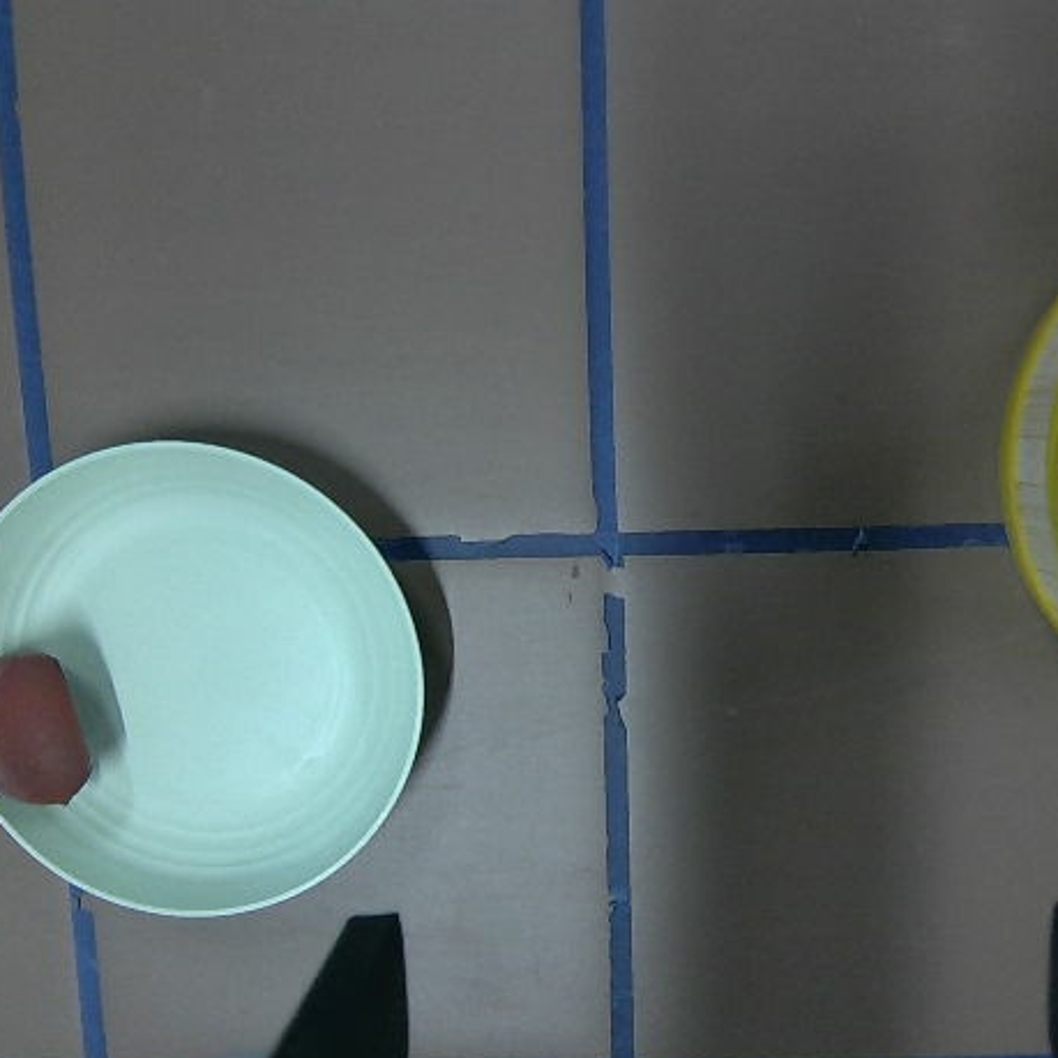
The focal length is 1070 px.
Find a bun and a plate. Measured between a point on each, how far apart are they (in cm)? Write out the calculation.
Bun: pixel (28, 727), depth ≈ 43.0 cm
Plate: pixel (243, 690), depth ≈ 46.4 cm
Gap across the image ≈ 7.5 cm
Depth gap = 46.4 − 43.0 = 3.4 cm
Straight-line distance = √(gap across the image² + depth gap²) = √(7.5² + 3.4²) = 8.2 cm
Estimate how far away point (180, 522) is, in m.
0.453
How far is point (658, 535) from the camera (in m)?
0.456
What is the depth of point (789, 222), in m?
0.439
